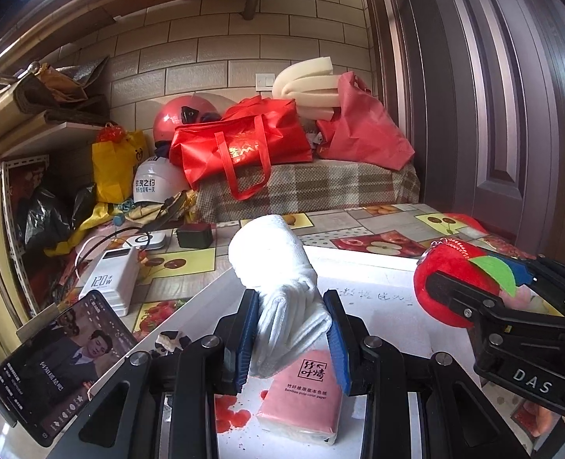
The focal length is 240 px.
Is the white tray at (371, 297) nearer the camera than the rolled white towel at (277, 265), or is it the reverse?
the rolled white towel
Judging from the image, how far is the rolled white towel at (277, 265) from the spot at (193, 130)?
638 mm
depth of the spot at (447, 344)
175 mm
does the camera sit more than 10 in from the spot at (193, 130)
yes
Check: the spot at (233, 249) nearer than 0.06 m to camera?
no
